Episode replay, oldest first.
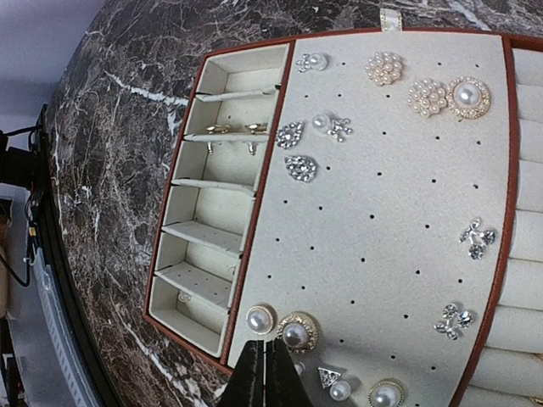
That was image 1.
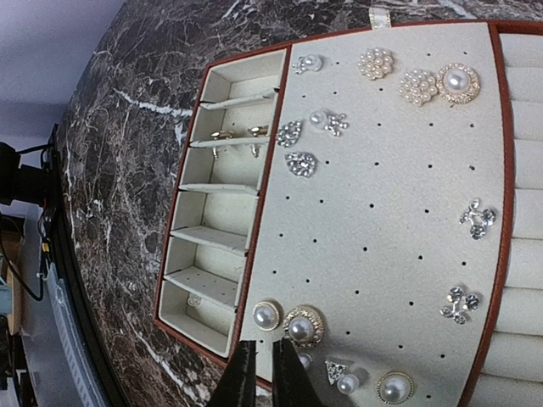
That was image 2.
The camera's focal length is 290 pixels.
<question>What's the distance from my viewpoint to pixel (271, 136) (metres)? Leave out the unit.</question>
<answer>0.121</answer>
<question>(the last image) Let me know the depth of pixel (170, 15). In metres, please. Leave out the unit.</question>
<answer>0.270</answer>
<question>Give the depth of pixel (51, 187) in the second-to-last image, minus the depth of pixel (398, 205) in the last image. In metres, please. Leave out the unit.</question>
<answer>0.255</answer>
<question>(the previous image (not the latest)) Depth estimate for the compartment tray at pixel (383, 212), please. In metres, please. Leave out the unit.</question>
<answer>0.088</answer>
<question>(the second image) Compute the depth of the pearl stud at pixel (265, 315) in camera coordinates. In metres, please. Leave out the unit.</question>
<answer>0.106</answer>
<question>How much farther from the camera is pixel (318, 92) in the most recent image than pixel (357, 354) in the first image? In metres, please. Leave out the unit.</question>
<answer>0.026</answer>
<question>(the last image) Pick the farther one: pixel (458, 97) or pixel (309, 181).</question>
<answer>pixel (309, 181)</answer>
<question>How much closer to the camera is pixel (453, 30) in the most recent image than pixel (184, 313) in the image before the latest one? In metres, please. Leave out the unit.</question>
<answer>0.074</answer>
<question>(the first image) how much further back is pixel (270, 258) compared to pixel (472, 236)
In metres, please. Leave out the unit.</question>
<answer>0.037</answer>
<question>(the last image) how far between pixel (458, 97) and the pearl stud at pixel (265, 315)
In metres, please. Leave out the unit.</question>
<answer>0.104</answer>
